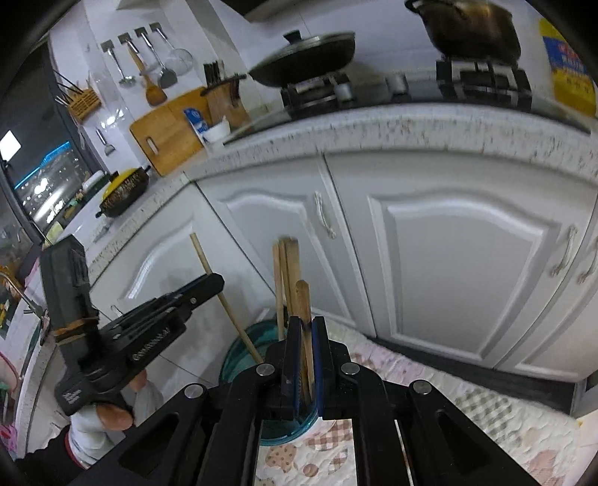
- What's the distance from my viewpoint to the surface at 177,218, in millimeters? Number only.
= 588
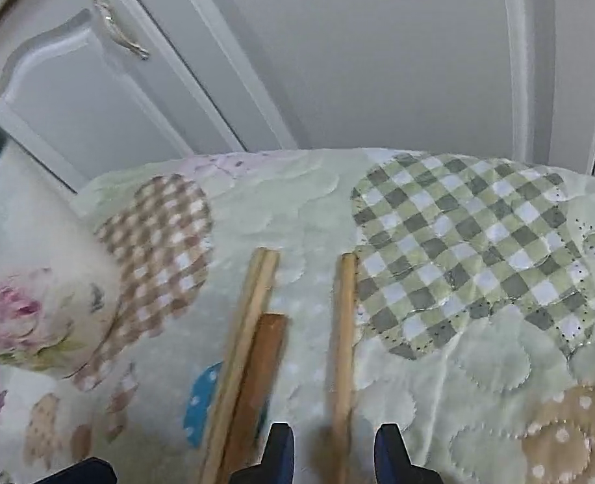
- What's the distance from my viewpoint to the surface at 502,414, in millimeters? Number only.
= 110
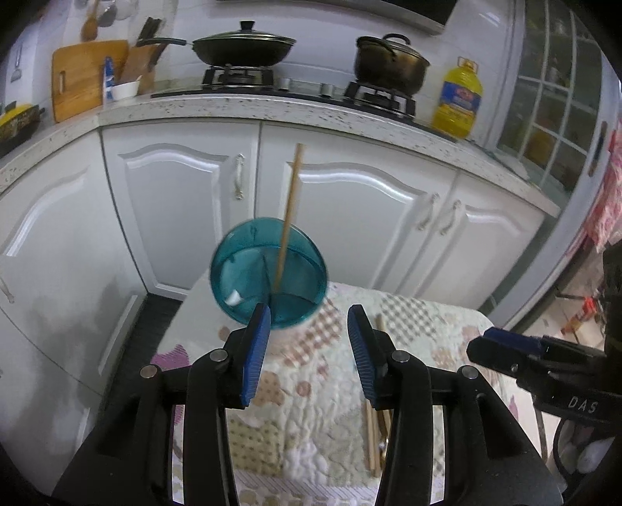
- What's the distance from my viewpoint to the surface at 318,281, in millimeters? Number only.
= 254
